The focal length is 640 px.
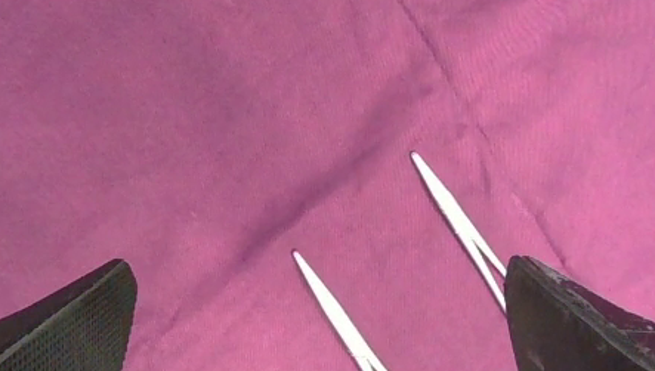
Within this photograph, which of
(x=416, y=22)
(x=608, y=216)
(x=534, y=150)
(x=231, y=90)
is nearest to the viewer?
(x=231, y=90)

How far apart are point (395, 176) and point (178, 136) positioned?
0.094 m

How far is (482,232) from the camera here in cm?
29.8

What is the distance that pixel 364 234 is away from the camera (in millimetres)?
277

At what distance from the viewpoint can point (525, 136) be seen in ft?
0.987

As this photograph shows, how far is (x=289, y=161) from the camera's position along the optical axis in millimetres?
262

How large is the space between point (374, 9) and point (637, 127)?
155 millimetres

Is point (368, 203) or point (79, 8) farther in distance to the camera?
point (368, 203)

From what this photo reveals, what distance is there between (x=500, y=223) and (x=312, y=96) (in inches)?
4.32

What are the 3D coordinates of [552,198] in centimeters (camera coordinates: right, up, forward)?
(10.9, -0.7, 31.0)

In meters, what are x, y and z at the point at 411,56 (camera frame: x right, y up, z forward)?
(0.036, 0.055, 0.276)

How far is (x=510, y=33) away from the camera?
0.292 metres

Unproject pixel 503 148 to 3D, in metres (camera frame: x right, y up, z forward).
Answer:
(0.081, 0.017, 0.297)

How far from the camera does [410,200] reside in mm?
283

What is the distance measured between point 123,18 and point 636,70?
24.5cm

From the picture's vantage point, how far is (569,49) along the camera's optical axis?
0.304 metres

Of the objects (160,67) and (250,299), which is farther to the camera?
(250,299)

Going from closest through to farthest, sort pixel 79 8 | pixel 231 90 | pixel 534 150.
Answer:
1. pixel 79 8
2. pixel 231 90
3. pixel 534 150

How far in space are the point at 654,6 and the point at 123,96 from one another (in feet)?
0.849

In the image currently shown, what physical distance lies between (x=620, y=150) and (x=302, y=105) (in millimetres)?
169

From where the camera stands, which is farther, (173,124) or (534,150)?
(534,150)

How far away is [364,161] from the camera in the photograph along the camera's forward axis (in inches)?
10.78

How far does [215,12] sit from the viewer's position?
246 mm
